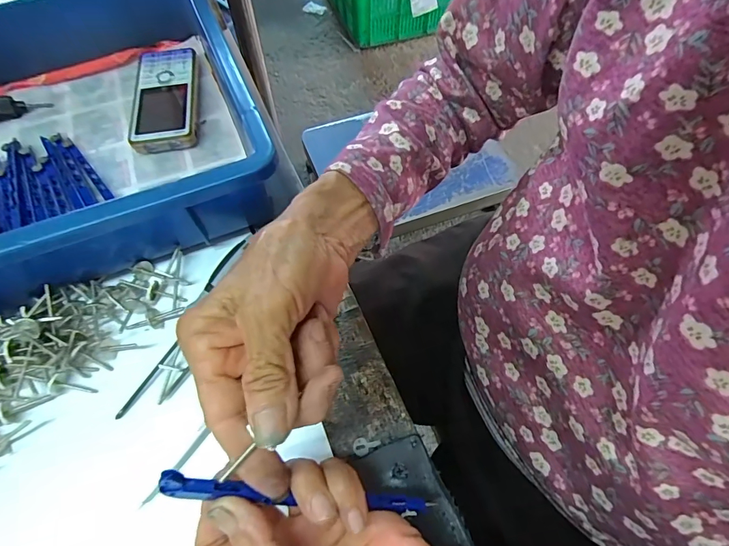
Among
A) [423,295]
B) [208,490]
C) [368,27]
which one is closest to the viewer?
[208,490]

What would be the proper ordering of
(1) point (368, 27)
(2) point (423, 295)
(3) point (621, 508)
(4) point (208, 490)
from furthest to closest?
(1) point (368, 27)
(2) point (423, 295)
(3) point (621, 508)
(4) point (208, 490)

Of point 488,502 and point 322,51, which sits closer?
point 488,502

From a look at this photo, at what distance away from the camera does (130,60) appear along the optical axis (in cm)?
42.1

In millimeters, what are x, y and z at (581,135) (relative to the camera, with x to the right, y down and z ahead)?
(102, -65, 188)

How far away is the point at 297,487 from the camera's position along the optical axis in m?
0.173

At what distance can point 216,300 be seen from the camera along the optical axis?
171 millimetres

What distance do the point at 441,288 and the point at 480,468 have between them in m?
0.185

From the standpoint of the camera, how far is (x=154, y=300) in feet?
0.974

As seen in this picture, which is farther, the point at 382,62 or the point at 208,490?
the point at 382,62

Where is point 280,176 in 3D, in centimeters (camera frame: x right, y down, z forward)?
(-7.2, -8.3, 34.4)

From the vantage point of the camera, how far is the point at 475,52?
0.255 meters

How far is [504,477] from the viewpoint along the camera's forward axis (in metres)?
0.383

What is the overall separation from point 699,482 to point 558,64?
0.227 meters

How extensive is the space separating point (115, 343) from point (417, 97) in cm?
27.7

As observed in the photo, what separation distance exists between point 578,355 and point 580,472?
7.1cm

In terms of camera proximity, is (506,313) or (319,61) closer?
(506,313)

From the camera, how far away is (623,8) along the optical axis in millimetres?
169

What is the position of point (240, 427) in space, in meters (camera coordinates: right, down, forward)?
(-0.053, 0.067, 0.172)

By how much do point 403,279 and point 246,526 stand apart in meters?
0.246

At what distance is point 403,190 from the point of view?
0.259m

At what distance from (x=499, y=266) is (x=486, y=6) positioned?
0.162 m

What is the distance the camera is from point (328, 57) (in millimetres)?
1620
